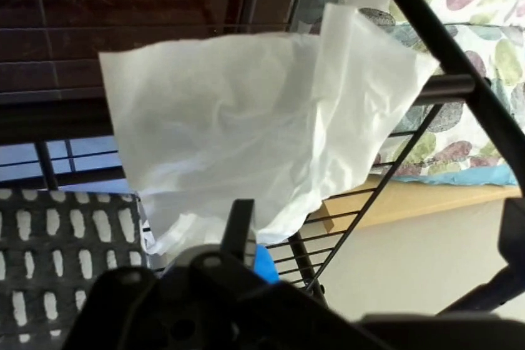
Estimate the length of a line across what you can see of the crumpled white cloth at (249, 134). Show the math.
True size ≈ 11.6 cm
Opposite edges: (121, 162), (414, 99)
Size in pixels = √((414 - 121)² + (162 - 99)²) = 300 px
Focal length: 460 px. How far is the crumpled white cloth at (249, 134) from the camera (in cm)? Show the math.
Distance = focal length · true size / size in pixels = 460 · 11.6 / 300 = 17.8 cm
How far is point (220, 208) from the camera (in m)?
0.203
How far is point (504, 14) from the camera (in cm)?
132.6
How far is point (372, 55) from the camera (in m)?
0.168
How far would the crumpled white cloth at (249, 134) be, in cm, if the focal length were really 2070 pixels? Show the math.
Distance = focal length · true size / size in pixels = 2070 · 11.6 / 300 = 80.0 cm
